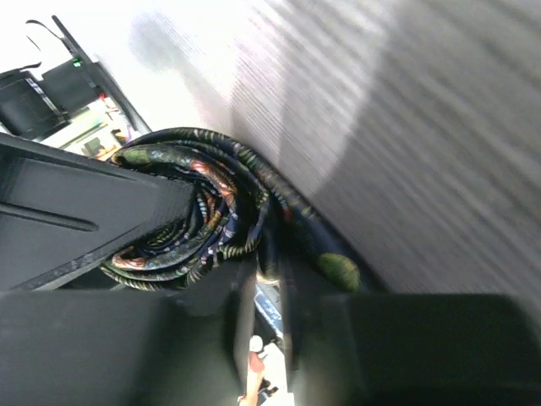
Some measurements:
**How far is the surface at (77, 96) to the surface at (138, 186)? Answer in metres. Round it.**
I'd say 0.44 m.

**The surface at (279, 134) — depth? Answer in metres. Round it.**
Around 0.09 m.

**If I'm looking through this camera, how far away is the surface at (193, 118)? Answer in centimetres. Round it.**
Its depth is about 16 cm.

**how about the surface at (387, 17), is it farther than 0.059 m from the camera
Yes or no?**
No.

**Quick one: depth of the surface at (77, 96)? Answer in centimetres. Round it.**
It's 46 cm away.

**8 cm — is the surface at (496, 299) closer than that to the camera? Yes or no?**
Yes.

